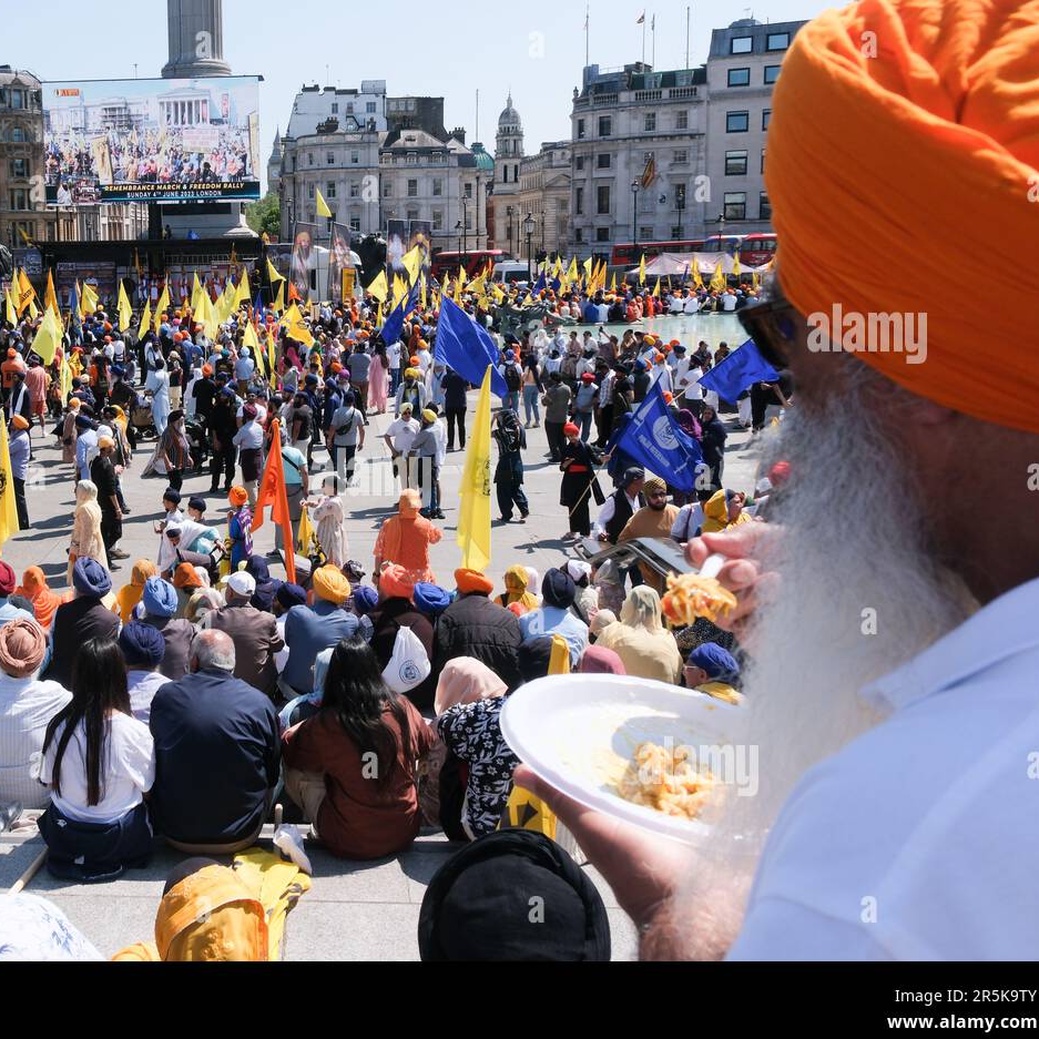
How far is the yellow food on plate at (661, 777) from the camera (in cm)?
172.9
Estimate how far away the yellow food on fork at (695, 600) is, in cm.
171.3
